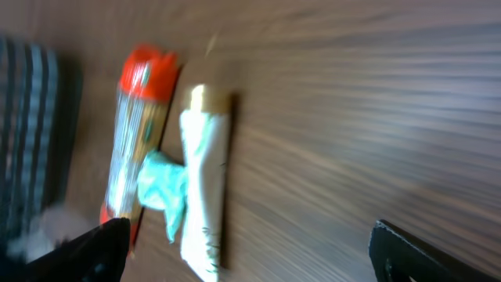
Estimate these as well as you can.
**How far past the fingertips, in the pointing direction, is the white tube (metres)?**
About 0.164m

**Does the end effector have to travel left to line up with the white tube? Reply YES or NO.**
YES

